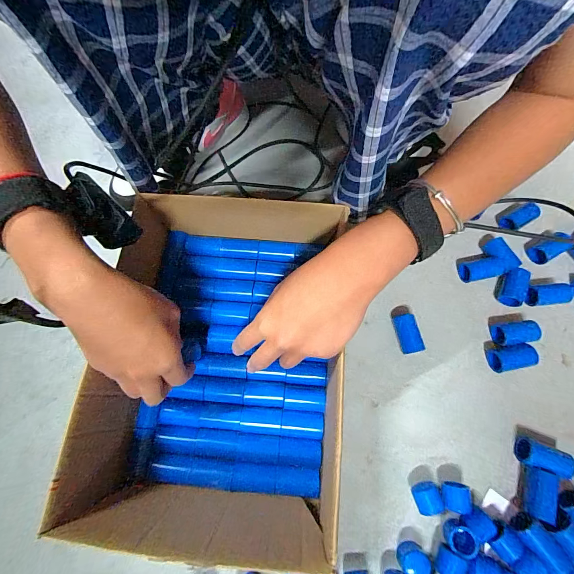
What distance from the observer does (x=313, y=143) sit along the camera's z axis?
49.8 cm

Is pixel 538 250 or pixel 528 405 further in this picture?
pixel 538 250

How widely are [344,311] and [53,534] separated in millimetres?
268

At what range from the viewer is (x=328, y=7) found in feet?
0.484

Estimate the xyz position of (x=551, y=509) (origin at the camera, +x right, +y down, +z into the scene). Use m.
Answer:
(0.259, 0.218, 0.319)

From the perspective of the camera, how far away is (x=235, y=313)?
13.62 inches

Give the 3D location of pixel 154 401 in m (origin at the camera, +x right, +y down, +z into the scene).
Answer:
(-0.120, 0.103, 0.286)

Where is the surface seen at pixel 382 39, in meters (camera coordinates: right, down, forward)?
(0.043, -0.112, 0.142)

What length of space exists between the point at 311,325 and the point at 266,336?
40mm

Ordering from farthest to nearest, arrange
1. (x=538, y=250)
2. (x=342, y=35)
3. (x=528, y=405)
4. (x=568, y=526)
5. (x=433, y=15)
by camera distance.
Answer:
(x=538, y=250), (x=528, y=405), (x=568, y=526), (x=342, y=35), (x=433, y=15)

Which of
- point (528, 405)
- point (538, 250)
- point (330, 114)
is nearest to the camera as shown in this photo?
point (528, 405)

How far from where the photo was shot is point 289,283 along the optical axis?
0.265 m

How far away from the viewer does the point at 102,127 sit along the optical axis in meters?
0.235

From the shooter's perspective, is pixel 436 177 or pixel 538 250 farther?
pixel 538 250

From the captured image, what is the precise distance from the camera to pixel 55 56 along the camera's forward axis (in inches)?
7.07

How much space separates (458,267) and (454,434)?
0.666ft

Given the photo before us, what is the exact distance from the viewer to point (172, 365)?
26.0cm

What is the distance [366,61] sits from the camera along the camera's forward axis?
16.0cm

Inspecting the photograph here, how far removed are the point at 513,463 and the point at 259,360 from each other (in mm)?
305

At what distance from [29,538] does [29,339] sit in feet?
0.696

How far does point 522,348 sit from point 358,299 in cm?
24.9

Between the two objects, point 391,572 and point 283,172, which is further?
point 283,172

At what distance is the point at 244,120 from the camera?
48.7 cm
